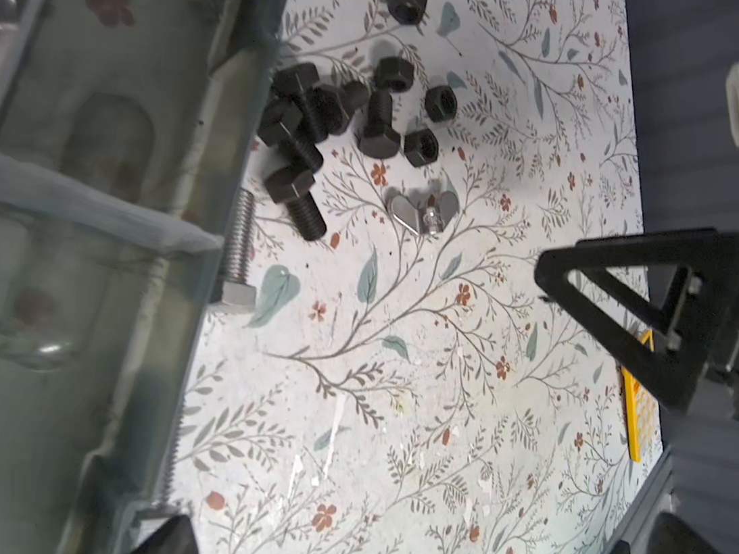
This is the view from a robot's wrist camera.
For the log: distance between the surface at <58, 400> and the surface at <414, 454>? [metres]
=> 0.193 m.
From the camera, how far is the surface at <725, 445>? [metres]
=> 0.592 m.
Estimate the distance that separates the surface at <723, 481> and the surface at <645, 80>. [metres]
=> 0.547 m.
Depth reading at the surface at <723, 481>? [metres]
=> 0.600 m.
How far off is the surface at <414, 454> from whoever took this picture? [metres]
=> 0.291 m.
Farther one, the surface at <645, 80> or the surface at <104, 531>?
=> The surface at <645, 80>.
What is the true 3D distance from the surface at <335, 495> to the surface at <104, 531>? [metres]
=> 0.126 m.
